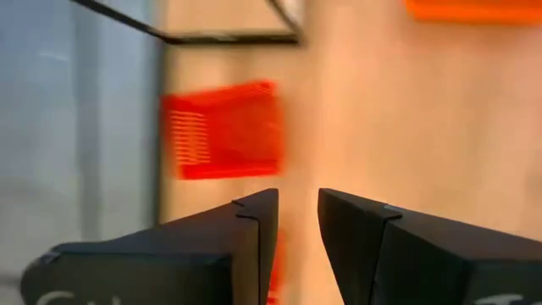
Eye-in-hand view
end effector approach offset of the red basket @ (223, 122): 312 mm
the red basket @ (223, 122) horizontal offset from tool tip: left 87 mm
